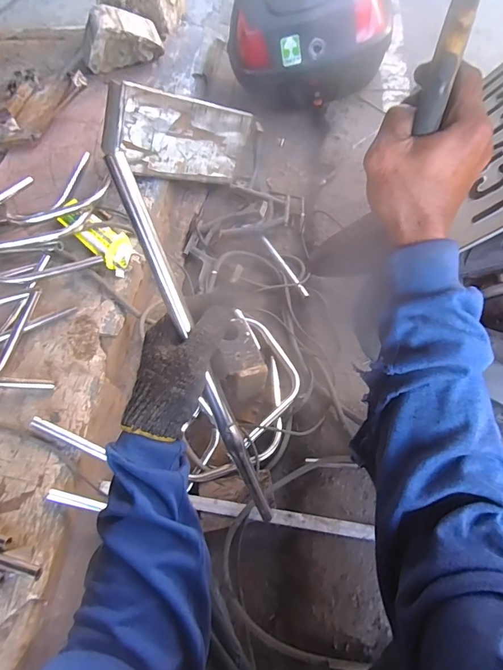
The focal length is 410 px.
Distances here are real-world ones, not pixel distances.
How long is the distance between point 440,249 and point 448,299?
3.7 centimetres

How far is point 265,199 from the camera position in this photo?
1237 millimetres

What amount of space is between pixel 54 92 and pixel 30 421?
3.659 feet

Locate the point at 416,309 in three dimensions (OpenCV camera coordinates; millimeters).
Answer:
(118, -18, 293)

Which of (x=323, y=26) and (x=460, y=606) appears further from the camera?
(x=323, y=26)

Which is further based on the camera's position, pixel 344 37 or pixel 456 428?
pixel 344 37

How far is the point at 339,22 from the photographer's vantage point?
1.245 meters

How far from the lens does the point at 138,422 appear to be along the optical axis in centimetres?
35.9

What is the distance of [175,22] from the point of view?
5.120 feet

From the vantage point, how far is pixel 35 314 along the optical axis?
91.2cm

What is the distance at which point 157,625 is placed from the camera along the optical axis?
1.075ft

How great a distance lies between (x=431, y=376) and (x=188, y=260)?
3.214 ft

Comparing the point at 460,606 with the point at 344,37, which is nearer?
the point at 460,606

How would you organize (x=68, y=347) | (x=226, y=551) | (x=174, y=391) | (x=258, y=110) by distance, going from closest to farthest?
(x=174, y=391), (x=226, y=551), (x=68, y=347), (x=258, y=110)

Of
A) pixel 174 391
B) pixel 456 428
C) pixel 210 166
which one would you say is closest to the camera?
pixel 456 428

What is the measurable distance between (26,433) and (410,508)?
0.753 metres

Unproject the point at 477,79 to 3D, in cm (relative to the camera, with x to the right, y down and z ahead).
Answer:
(15.3, -17.3, 27.7)

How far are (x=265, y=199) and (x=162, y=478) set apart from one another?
1.035 metres

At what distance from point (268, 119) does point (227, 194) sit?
37.0cm

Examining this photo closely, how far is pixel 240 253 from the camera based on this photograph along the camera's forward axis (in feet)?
3.761

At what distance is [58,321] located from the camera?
91.1 centimetres

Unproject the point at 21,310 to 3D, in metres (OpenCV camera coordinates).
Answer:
(-0.493, -0.052, 0.881)

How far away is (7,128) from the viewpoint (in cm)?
122.3
